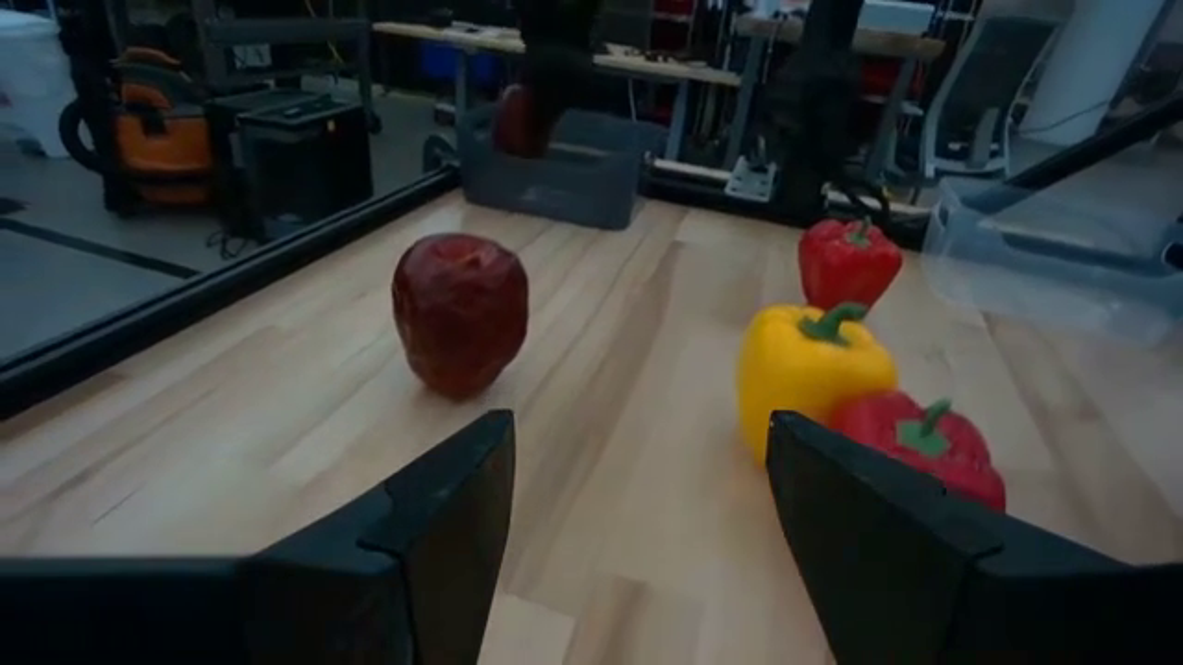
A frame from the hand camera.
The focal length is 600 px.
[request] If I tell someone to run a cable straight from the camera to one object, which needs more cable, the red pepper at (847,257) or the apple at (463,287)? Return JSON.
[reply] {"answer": "the red pepper"}
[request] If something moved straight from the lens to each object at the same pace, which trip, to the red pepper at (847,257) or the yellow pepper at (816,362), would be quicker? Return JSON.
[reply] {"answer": "the yellow pepper"}
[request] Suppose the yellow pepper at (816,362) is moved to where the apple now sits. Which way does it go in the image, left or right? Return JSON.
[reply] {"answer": "left"}
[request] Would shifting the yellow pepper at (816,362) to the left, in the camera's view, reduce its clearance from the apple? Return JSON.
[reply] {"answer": "yes"}
